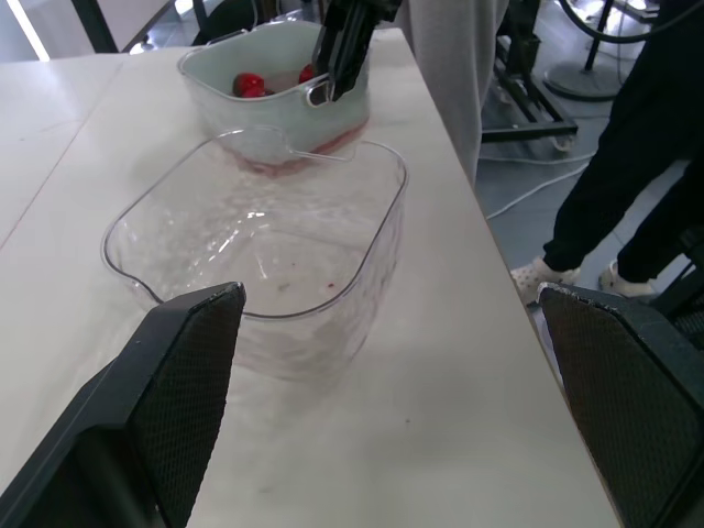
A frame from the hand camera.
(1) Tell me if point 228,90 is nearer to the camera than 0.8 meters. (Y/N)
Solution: Y
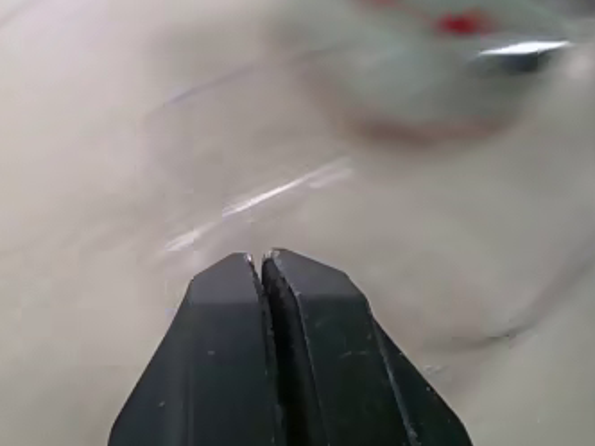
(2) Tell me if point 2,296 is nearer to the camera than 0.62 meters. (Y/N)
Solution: Y
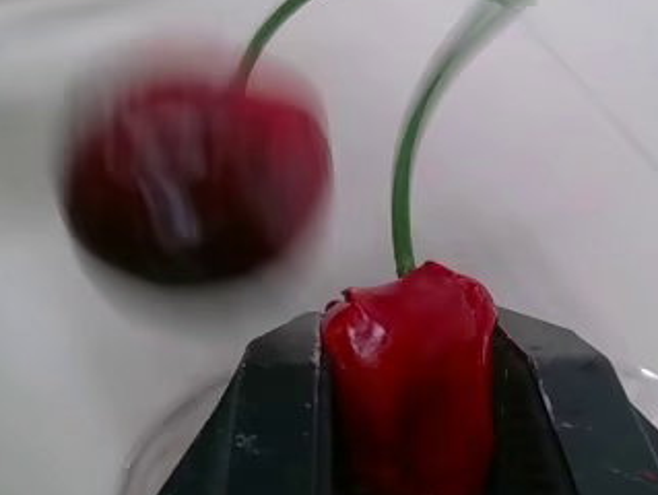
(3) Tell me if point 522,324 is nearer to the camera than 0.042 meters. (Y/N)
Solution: N
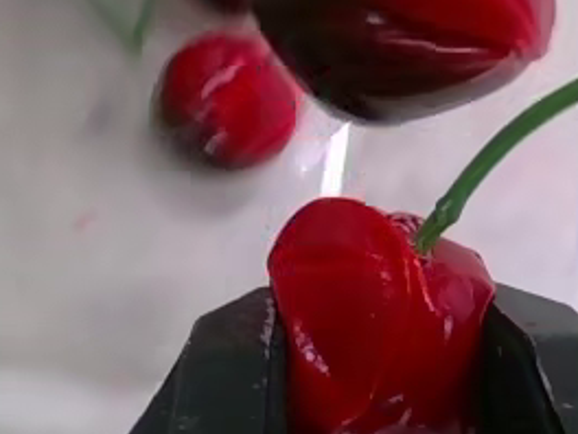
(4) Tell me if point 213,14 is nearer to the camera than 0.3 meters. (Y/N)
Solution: Y
